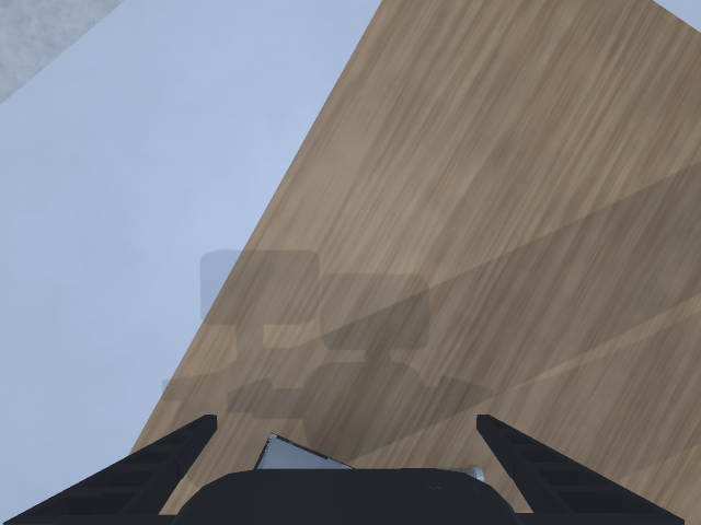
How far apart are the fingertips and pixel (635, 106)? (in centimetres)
Pixel (635, 106) is 24.9 cm away.
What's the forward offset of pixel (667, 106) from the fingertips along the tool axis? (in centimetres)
Approx. 8.3 cm.
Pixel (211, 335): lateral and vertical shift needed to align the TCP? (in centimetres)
8.0 cm left and 1.4 cm up.
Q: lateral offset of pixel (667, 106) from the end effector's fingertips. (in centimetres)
Probably 20.0 cm right.
